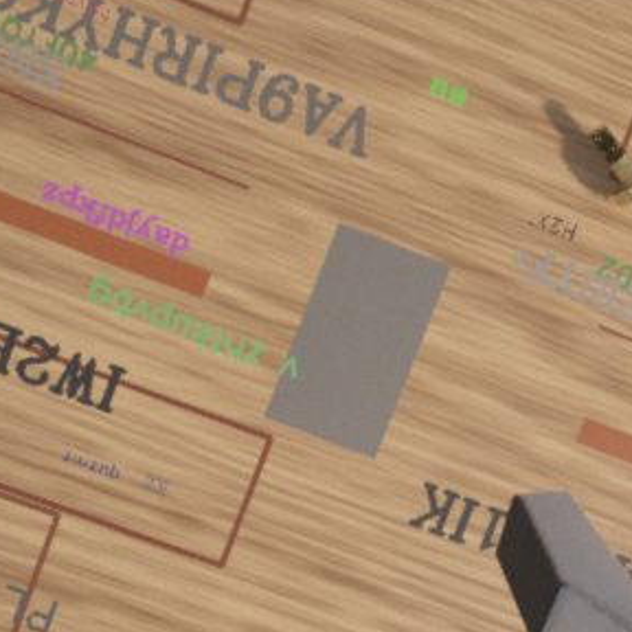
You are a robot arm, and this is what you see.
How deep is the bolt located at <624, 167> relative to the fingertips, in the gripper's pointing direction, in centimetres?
13.1

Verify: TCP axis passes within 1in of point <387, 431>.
No.

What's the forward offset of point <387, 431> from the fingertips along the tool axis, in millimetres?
94

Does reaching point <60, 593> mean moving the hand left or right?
left

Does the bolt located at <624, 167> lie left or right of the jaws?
right

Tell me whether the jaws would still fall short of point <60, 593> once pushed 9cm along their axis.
No.

